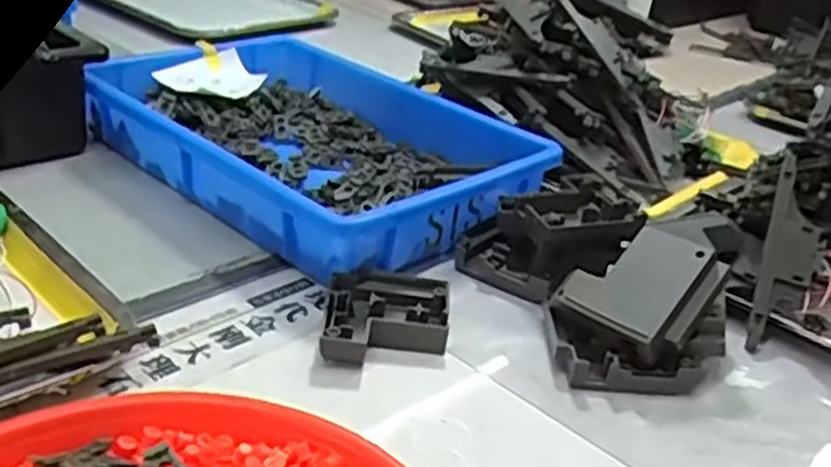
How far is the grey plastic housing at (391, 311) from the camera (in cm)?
50.9
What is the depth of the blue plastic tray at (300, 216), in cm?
70.7
